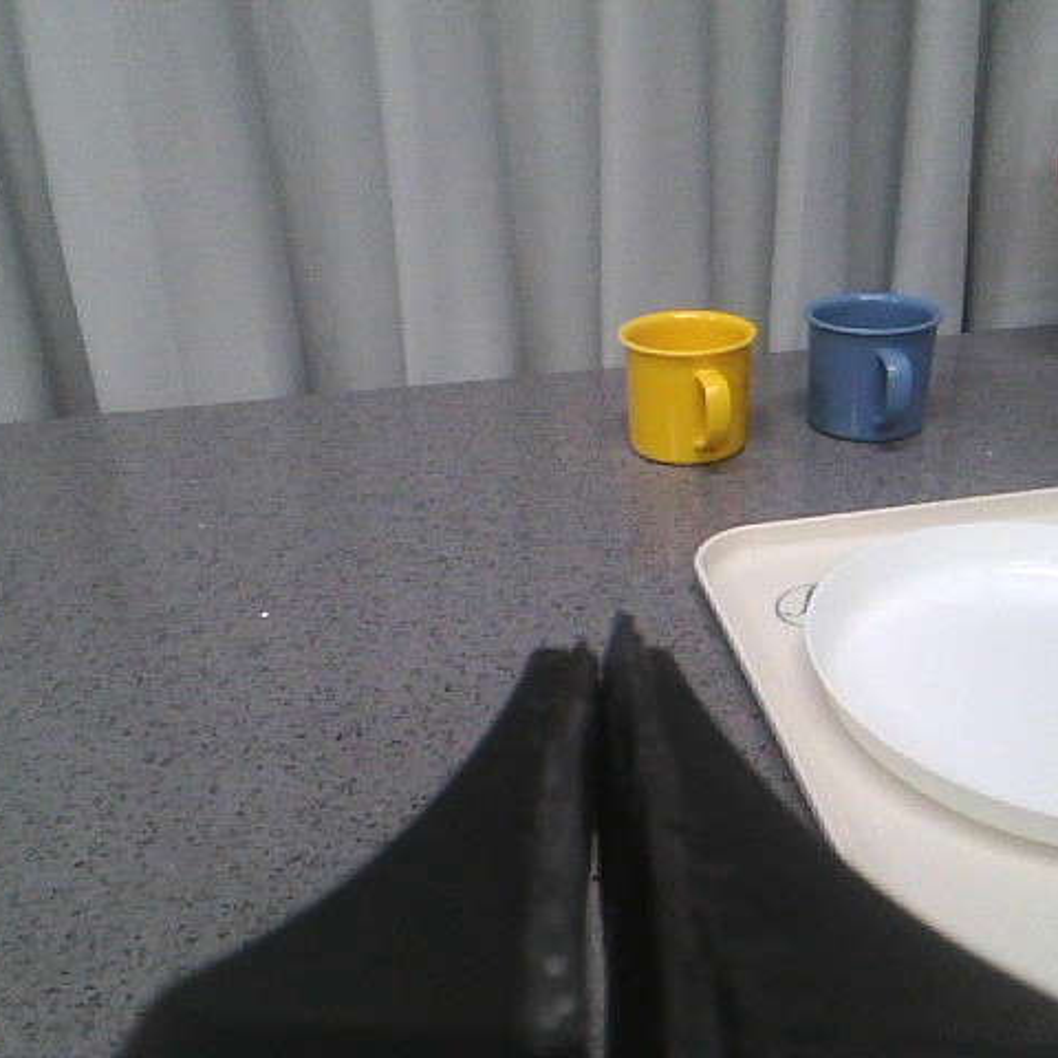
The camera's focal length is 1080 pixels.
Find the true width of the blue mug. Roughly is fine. 6 centimeters
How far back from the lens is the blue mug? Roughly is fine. 58 centimeters
